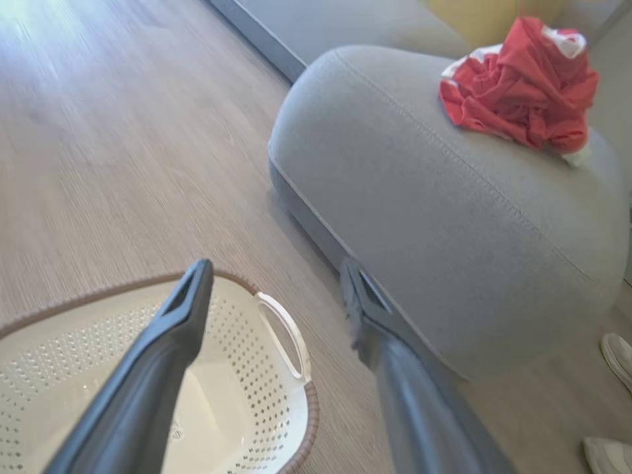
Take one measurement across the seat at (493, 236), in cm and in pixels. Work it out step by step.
True span ≈ 56.2 cm
Edges: (272, 129), (616, 296)
Span in pixels = √((616 - 272)² + (296 - 129)²) = 382 px
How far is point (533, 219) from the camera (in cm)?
37.7
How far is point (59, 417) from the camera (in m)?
0.352
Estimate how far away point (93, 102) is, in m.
0.710
